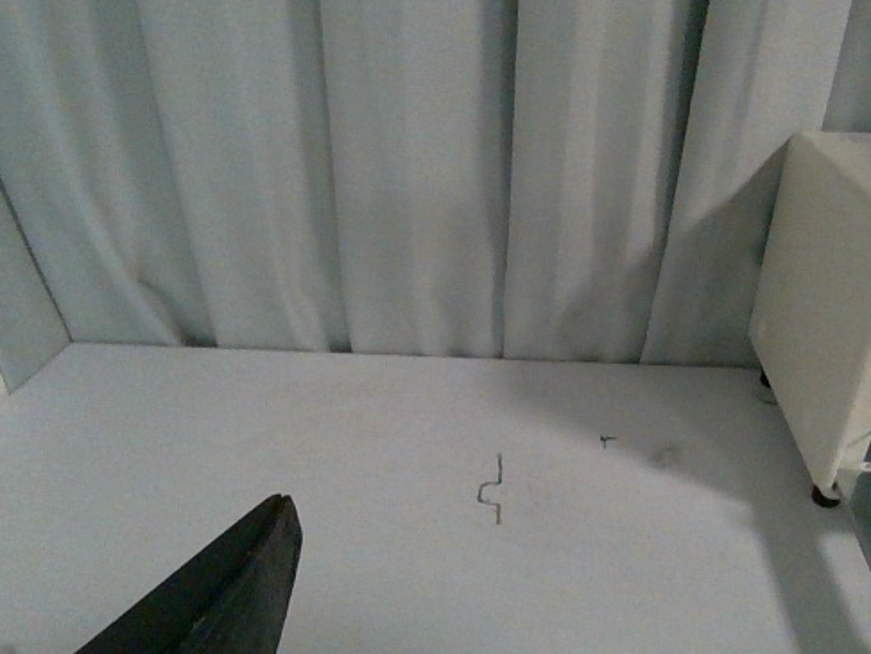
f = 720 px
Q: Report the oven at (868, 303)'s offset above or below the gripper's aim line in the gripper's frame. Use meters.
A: 0.101m down
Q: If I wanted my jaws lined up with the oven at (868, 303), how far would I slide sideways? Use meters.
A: 0.185m to the right
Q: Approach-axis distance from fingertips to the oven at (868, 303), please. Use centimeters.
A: 26.9cm
